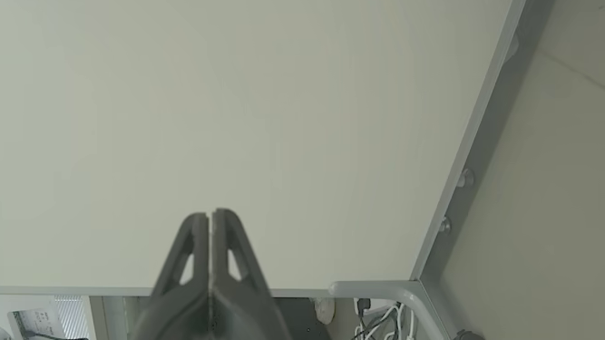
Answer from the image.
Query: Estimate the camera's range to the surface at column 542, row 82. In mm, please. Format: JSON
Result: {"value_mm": 771}
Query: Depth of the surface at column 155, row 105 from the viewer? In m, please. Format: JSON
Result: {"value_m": 0.670}
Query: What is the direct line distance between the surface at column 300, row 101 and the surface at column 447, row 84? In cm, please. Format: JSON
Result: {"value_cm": 23.2}
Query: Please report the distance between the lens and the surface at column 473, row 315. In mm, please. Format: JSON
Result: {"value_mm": 912}
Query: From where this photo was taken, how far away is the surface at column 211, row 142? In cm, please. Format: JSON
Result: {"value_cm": 72.4}
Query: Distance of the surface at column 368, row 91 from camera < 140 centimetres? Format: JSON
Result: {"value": true}
